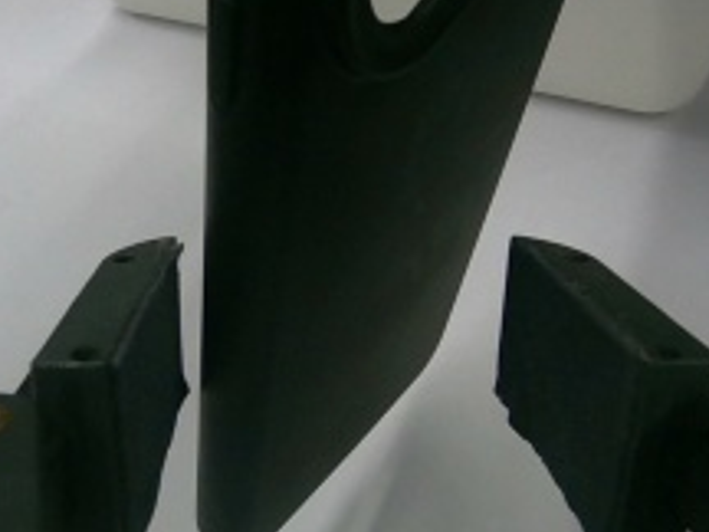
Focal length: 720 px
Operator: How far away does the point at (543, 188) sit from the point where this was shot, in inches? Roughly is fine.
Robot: 10
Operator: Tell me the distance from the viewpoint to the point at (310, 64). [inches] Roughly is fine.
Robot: 3
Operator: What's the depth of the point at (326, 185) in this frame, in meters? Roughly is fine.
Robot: 0.09
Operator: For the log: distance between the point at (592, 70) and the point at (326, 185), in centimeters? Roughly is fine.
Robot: 21
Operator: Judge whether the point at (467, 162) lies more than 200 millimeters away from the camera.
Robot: No
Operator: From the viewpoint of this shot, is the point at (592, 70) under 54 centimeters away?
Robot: Yes
